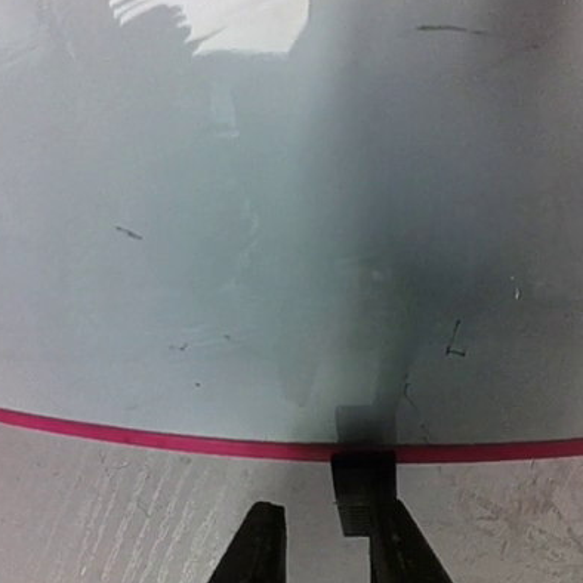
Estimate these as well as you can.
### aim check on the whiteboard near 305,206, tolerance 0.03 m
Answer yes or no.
no

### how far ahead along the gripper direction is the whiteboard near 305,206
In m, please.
0.007 m

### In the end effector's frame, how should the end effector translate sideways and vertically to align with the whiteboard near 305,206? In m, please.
0.005 m to the left, 0.063 m up

